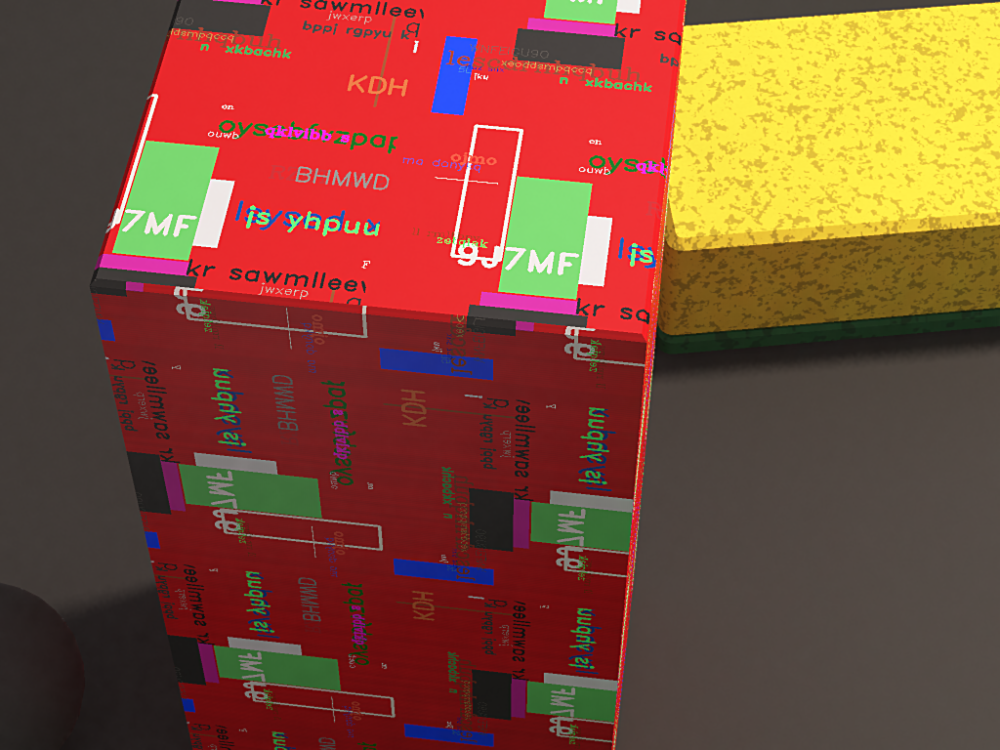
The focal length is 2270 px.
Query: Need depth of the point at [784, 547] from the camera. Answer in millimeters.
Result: The point at [784, 547] is at a depth of 486 millimeters.
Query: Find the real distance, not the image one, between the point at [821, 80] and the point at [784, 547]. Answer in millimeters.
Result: Measured in 3D, the distance from the point at [821, 80] to the point at [784, 547] is 109 millimeters.
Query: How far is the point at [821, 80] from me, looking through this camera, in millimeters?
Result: The point at [821, 80] appears at a camera distance of 515 millimeters.
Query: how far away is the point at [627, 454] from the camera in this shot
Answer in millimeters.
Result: Looking through the camera, the point at [627, 454] is about 320 millimeters away.
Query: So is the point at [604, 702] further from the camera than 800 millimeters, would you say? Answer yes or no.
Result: No
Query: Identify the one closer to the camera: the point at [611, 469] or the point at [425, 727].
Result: Comparing the point at [611, 469] and the point at [425, 727], the smaller distance from the camera belongs to the point at [611, 469].
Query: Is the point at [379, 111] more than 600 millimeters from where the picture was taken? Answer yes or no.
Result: No
